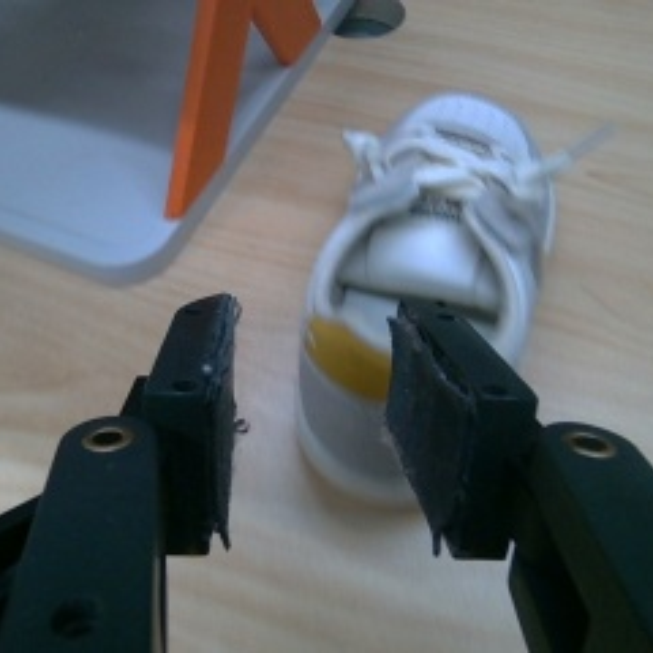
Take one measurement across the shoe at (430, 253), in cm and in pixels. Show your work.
Physical size ≈ 13.2 cm
Opposite edges: (344, 488), (486, 103)
Size in the image = √((486 − 344)² + (488 − 103)²) = 410 px
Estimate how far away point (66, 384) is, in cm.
20.9
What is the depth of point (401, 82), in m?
0.287
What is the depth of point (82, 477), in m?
0.065
